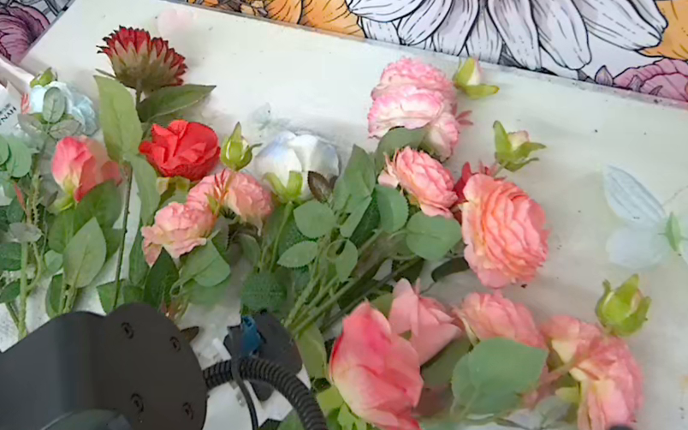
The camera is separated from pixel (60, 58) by 71.1 centimeters.
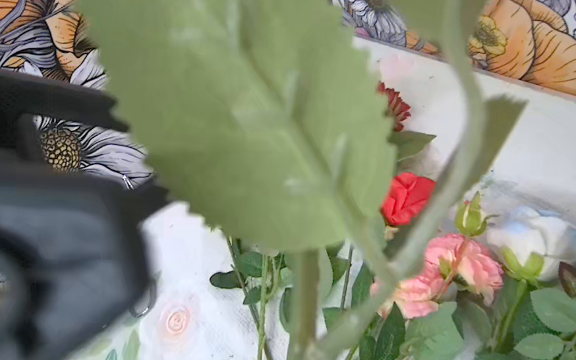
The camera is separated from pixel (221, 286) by 54.3 centimeters.
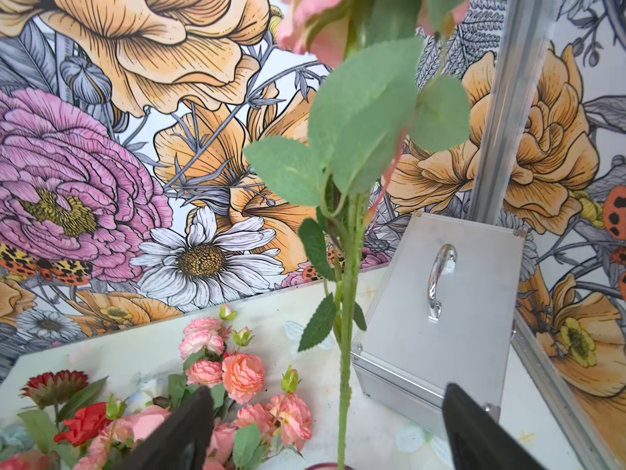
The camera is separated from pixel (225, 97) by 36.6 centimeters.
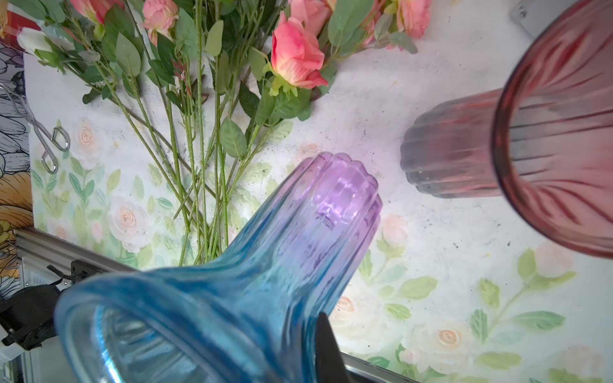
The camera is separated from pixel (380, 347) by 34.6 centimeters.
